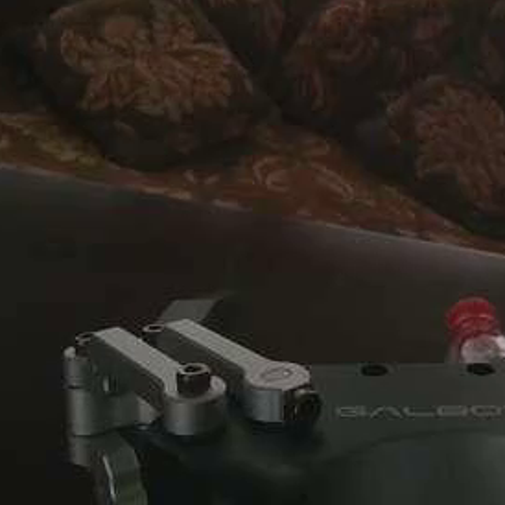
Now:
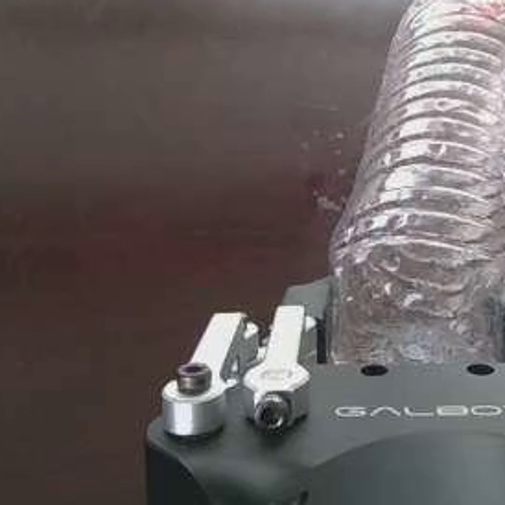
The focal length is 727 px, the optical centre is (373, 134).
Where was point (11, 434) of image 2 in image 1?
out of view
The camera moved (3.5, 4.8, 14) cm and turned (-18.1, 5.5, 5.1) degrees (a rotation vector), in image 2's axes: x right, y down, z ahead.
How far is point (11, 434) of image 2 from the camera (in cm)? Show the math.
Same point in image 1: out of view, so can't triangulate
Depth by eye ≈ 17.3 cm
